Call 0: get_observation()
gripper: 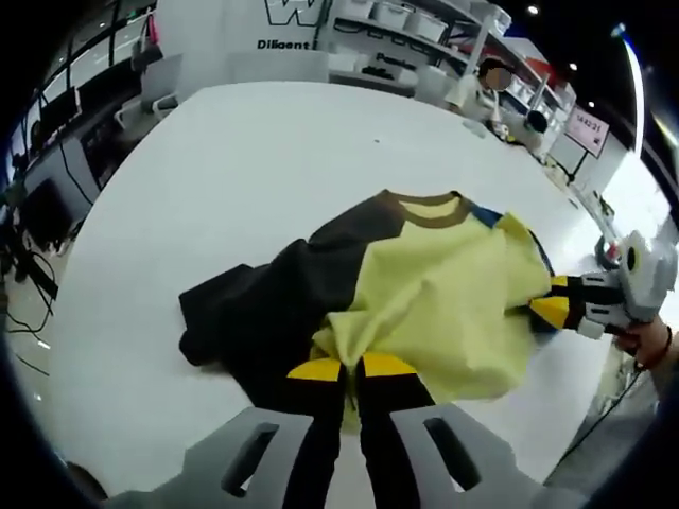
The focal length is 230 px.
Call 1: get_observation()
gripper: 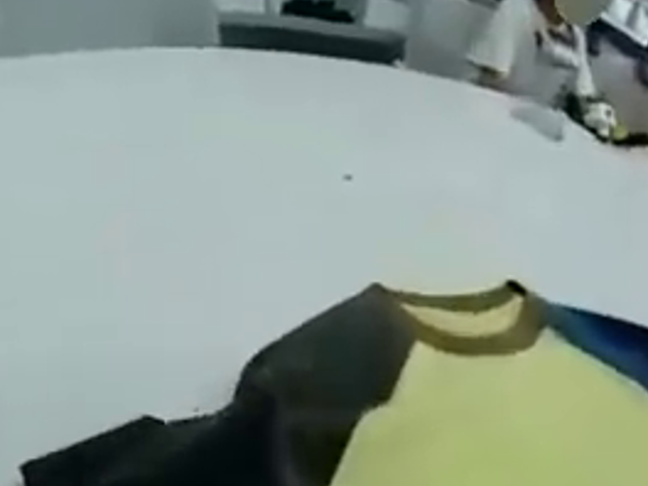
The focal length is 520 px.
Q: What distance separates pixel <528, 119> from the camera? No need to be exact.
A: Pixel <528, 119> lies at roughly 1023mm from the camera.
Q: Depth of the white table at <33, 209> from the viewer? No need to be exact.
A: The camera sees the white table at <33, 209> at a depth of 342mm.
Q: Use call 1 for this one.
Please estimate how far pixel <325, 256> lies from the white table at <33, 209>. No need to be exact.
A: As the crow flies, pixel <325, 256> to the white table at <33, 209> is 215mm.
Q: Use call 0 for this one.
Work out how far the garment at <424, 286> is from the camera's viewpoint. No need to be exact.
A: Seen from the camera, the garment at <424, 286> lies at a depth of 133mm.
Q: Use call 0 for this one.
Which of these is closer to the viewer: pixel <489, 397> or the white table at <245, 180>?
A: Comparing how far pixel <489, 397> and the white table at <245, 180> are from the camera, the nearer is pixel <489, 397>.
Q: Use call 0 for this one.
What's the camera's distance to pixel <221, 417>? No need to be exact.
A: Pixel <221, 417> is at a depth of 100mm.
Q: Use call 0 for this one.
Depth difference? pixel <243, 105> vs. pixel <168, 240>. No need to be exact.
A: The difference in camera distance, pixel <243, 105> minus pixel <168, 240>, is 247mm.
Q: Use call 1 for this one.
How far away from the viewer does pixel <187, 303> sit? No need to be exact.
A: The distance from the camera to pixel <187, 303> comes out to 284mm.
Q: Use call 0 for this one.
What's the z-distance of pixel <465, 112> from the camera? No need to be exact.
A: The distance from the camera to pixel <465, 112> is 1213mm.
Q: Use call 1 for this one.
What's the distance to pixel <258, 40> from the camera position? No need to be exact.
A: The z-distance from the camera to pixel <258, 40> is 2448mm.
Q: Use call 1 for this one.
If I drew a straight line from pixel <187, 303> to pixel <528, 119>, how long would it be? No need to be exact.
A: Taking depth into account, pixel <187, 303> and pixel <528, 119> are 950mm apart.
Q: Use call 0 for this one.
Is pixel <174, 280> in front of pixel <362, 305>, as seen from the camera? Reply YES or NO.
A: NO.
